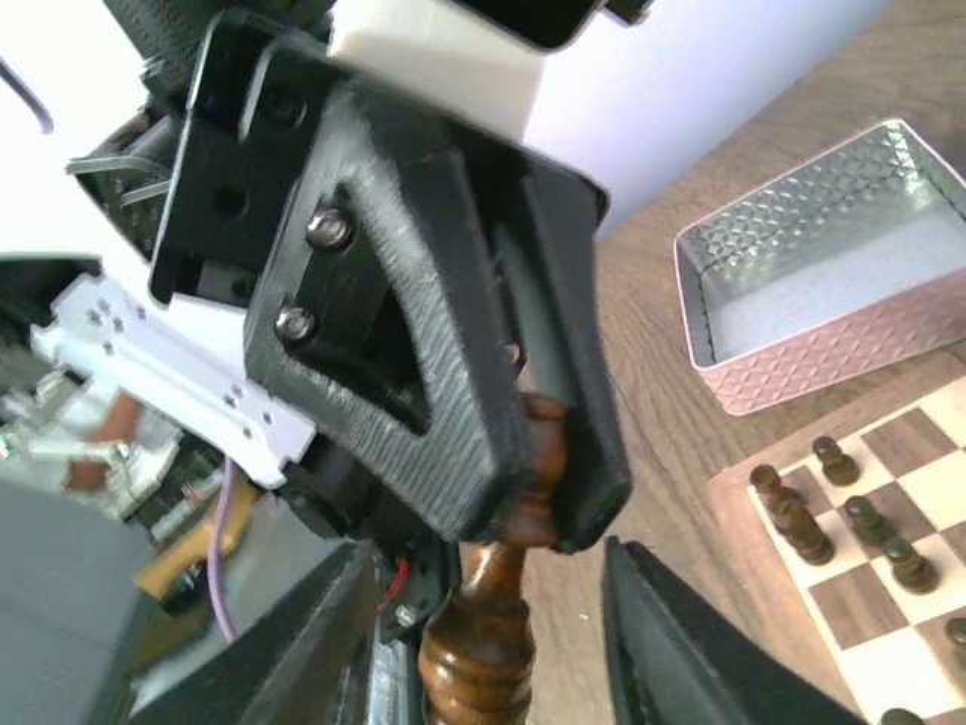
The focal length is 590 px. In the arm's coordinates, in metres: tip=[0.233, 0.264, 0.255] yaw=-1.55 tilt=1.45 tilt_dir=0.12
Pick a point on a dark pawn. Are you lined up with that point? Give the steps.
Dark pawn: at (839, 467)
Spot straight below the gripper: (489, 575)
Error right in the image: about 0.061 m
Error up in the image: about 0.151 m
Image right, in the arm's axes = (cos(yaw), sin(yaw)) = (cos(-1.55), sin(-1.55)) = (0.021, -1.000)
Image up, in the arm's axes = (-sin(yaw), cos(yaw)) = (1.000, 0.021)
Move = error right * image right + error up * image up = 0.061 * (0.021, -1.000) + 0.151 * (1.000, 0.021) = (0.152, -0.058) m
New position = tip + move = (0.233, 0.264) + (0.152, -0.058) = (0.385, 0.206) m
Length of the move = sqrt(0.152^2 + (-0.058)^2) = 0.163 m
Lined up (within 0.02 m)? 0.163 >= 0.02, so no
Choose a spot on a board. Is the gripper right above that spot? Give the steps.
Board: at (891, 657)
Spot straight below the gripper: (489, 575)
Error right in the image: about 0.036 m
Error up in the image: about 0.069 m (measured parallel to the ground, though from here the point appears below the landing spot)
Image right, in the arm's axes = (cos(yaw), sin(yaw)) = (cos(-1.55), sin(-1.55)) = (0.021, -1.000)
Image up, in the arm's axes = (-sin(yaw), cos(yaw)) = (1.000, 0.021)
Move = error right * image right + error up * image up = 0.036 * (0.021, -1.000) + 0.069 * (1.000, 0.021) = (0.070, -0.035) m
New position = tip + move = (0.233, 0.264) + (0.070, -0.035) = (0.303, 0.229) m
Length of the move = sqrt(0.070^2 + (-0.035)^2) = 0.078 m
Lined up (within 0.02 m)? 0.078 >= 0.02, so no
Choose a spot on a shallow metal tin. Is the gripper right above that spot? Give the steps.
Shallow metal tin: at (826, 278)
Spot straight below the gripper: (489, 575)
Error right in the image: about 0.128 m
Error up in the image: about 0.323 m
Image right, in the arm's axes = (cos(yaw), sin(yaw)) = (cos(-1.55), sin(-1.55)) = (0.021, -1.000)
Image up, in the arm's axes = (-sin(yaw), cos(yaw)) = (1.000, 0.021)
Move = error right * image right + error up * image up = 0.128 * (0.021, -1.000) + 0.323 * (1.000, 0.021) = (0.326, -0.121) m
New position = tip + move = (0.233, 0.264) + (0.326, -0.121) = (0.559, 0.143) m
Length of the move = sqrt(0.326^2 + (-0.121)^2) = 0.348 m
Lined up (within 0.02 m)? 0.348 >= 0.02, so no
